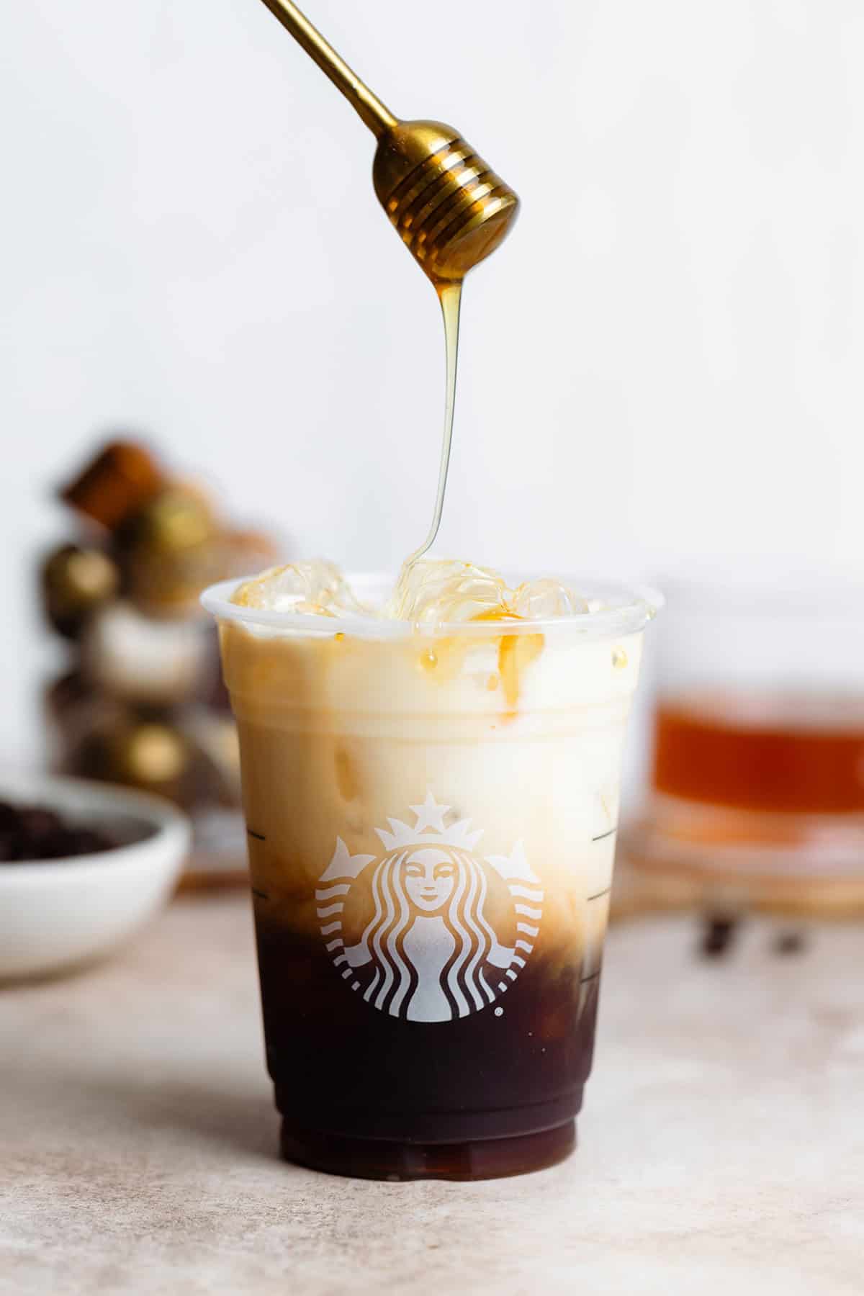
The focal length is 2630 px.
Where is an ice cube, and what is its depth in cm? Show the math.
Pixel: (299, 590)
Edge pixels: (236, 590), (353, 591)
Size in the image = sqrt((353 - 236)**2 + (591 - 590)**2) = 117 px
Actual size ~ 2.6 cm
Depth = focal length * actual size / size in the image = 2630 * 2.6 / 117 = 58.4 cm
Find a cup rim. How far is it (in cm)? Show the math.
Pixel: (578, 626)
Edge pixels: (209, 610), (656, 615)
Size in the image = sqrt((656 - 209)**2 + (615 - 610)**2) = 447 px
Actual size ~ 9.7 cm
Depth = focal length * actual size / size in the image = 2630 * 9.7 / 447 = 57.1 cm
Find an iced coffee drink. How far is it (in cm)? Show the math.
Pixel: (428, 852)
Edge pixels: (428, 561), (428, 1173)
Size in the image = 1173 - 561 = 612 px
Actual size ~ 13.4 cm
Depth = focal length * actual size / size in the image = 2630 * 13.4 / 612 = 57.6 cm
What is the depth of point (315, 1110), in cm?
59.0
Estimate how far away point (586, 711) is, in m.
0.575
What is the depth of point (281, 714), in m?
0.575
